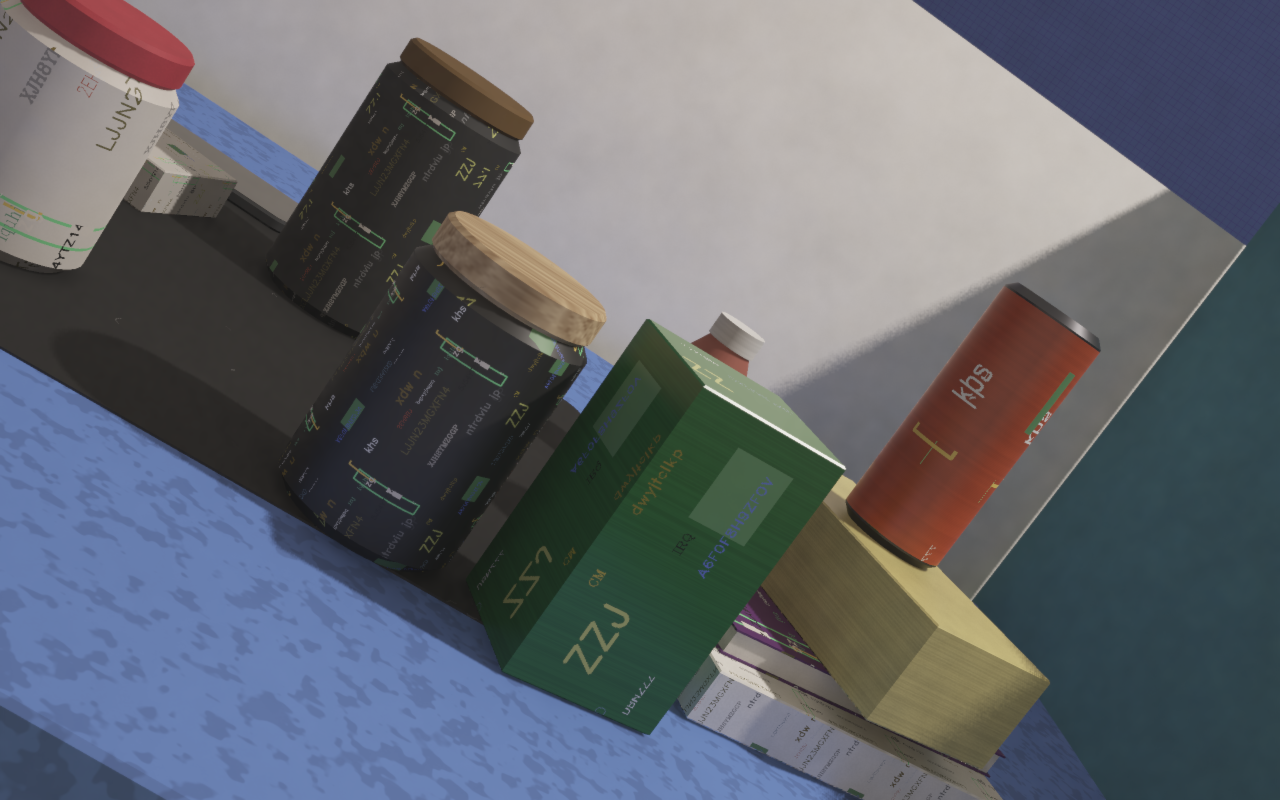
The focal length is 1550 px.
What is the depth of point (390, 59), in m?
1.187
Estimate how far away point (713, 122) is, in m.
1.208
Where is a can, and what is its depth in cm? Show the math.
Pixel: (971, 426)
Endpoints: (883, 545), (1058, 309)
Size in pixels = √((1058 - 883)² + (545 - 309)²) = 294 px
Actual size ≈ 13.3 cm
Depth = focal length × actual size / size in pixels = 1550 × 13.3 / 294 = 70.1 cm
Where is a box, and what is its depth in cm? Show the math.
Pixel: (648, 530)
Endpoints: (541, 688), (754, 382)
Size in pixels = √((754 - 541)² + (688 - 382)²) = 373 px
Actual size ≈ 14.1 cm
Depth = focal length × actual size / size in pixels = 1550 × 14.1 / 373 = 58.6 cm
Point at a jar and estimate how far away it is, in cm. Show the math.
Pixel: (440, 396)
Endpoints: (342, 544), (537, 252)
Size in pixels = √((537 - 342)² + (544 - 252)²) = 351 px
Actual size ≈ 13.3 cm
Depth = focal length × actual size / size in pixels = 1550 × 13.3 / 351 = 58.7 cm
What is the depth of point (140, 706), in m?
0.404
